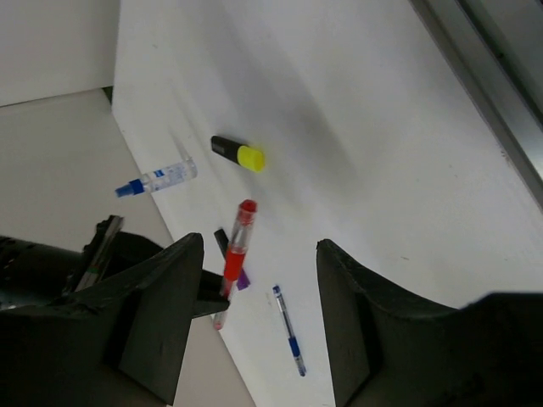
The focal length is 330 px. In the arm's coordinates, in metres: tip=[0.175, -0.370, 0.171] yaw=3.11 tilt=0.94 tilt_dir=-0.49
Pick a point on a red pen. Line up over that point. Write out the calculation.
Red pen: pixel (238, 246)
Going straight down, the gripper lands at: (436, 161)
Error right in the image ≈ -0.023 m
Error up in the image ≈ -0.017 m
Image right, in the arm's axes = (cos(yaw), sin(yaw)) = (cos(3.11), sin(3.11)) = (-1.000, 0.032)
Image up, in the arm's axes = (-sin(yaw), cos(yaw)) = (-0.032, -1.000)
Move = error right × image right + error up × image up = -0.023 × (-1.000, 0.032) + (-0.017) × (-0.032, -1.000) = (0.024, 0.016) m
Goal = tip + move = (0.175, -0.370) + (0.024, 0.016) = (0.199, -0.354) m
Distance to move = √(0.024² + 0.016²) = 0.029 m
Lined up before the move (within 0.02 m)? 0.029 ≥ 0.02, so no
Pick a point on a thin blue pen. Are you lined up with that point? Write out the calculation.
Thin blue pen: pixel (293, 342)
Going straight down, the gripper lands at: (436, 161)
Error right in the image ≈ -0.135 m
Error up in the image ≈ -0.328 m
Image right, in the arm's axes = (cos(yaw), sin(yaw)) = (cos(3.11), sin(3.11)) = (-1.000, 0.032)
Image up, in the arm's axes = (-sin(yaw), cos(yaw)) = (-0.032, -1.000)
Move = error right × image right + error up × image up = -0.135 × (-1.000, 0.032) + (-0.328) × (-0.032, -1.000) = (0.145, 0.324) m
Goal = tip + move = (0.175, -0.370) + (0.145, 0.324) = (0.320, -0.046) m
Distance to move = √(0.145² + 0.324²) = 0.355 m
Lined up (within 0.02 m)? 0.355 ≥ 0.02, so no
